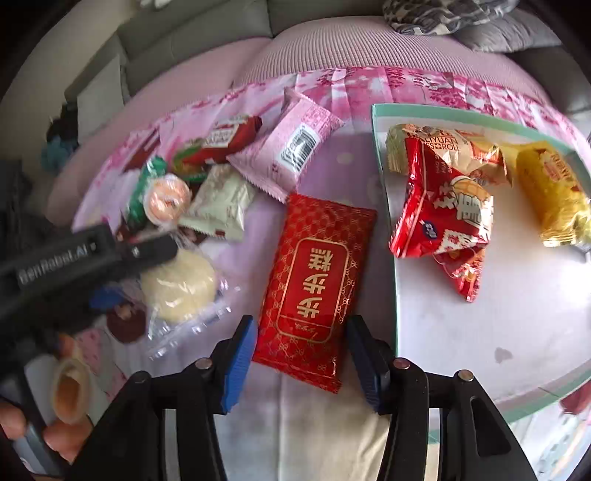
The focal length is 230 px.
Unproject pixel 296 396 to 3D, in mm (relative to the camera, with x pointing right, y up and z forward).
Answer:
(-2, -81, 118)

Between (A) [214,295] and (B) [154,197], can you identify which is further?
(B) [154,197]

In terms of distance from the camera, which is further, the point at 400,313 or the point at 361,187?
the point at 361,187

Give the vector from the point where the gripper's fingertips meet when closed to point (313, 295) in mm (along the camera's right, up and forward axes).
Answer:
(7, 17, -3)

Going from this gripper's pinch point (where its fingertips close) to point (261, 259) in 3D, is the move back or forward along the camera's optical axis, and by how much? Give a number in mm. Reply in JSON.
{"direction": "forward", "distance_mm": 26}

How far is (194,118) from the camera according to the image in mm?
262

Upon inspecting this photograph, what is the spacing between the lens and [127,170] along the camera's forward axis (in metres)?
0.258

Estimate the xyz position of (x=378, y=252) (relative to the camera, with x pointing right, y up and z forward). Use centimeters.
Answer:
(4.9, 0.5, 13.7)

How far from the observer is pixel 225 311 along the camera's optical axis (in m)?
0.149

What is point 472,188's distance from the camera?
8.4 cm

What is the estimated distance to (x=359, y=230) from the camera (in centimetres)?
13.7

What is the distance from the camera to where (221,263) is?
0.163 metres

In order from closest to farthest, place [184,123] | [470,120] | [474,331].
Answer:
[474,331] → [470,120] → [184,123]

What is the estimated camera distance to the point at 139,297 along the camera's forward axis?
0.119 m

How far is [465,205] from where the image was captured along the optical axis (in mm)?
85

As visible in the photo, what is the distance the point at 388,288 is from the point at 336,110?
0.604 ft

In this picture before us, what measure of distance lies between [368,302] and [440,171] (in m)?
0.084

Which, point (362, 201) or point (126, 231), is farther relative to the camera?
point (126, 231)

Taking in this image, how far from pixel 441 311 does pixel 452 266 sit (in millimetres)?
29

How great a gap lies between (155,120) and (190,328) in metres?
0.490

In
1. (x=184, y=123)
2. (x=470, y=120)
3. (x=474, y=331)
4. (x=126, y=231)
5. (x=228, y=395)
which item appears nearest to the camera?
(x=228, y=395)

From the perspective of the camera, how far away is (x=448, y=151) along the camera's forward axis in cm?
10.8

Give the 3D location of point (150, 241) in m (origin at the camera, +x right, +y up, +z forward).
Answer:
(-0.087, 0.011, 0.111)

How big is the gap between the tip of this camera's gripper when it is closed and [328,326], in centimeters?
1.7

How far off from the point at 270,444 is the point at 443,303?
139mm

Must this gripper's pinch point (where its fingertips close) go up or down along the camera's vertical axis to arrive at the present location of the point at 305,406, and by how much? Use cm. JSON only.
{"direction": "down", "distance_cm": 5.0}

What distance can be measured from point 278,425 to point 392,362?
8.8 centimetres
